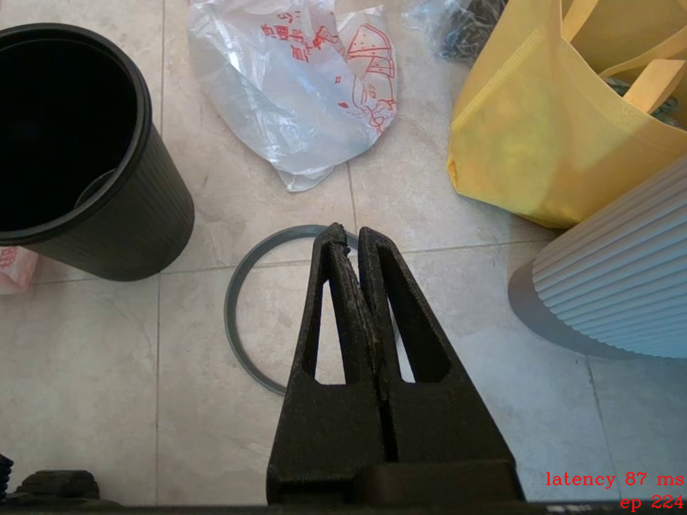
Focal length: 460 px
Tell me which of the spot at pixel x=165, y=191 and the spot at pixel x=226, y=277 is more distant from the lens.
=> the spot at pixel x=226, y=277
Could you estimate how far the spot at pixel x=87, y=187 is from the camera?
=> ~62.5 cm
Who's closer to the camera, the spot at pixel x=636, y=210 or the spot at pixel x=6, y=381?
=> the spot at pixel x=636, y=210
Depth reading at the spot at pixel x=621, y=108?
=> ~40.1 cm
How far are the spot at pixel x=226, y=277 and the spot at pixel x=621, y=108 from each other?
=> ~50.7 cm
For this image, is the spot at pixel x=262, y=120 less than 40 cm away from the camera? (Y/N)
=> N
